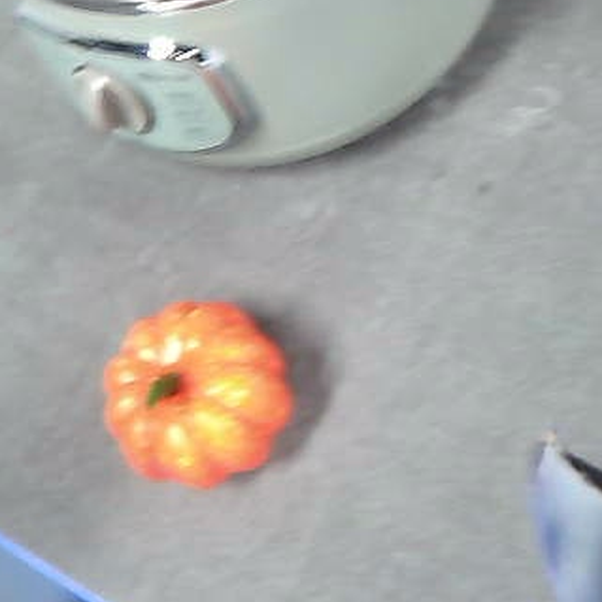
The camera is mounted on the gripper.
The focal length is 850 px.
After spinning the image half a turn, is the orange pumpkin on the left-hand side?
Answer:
No
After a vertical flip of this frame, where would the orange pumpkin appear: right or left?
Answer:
Left
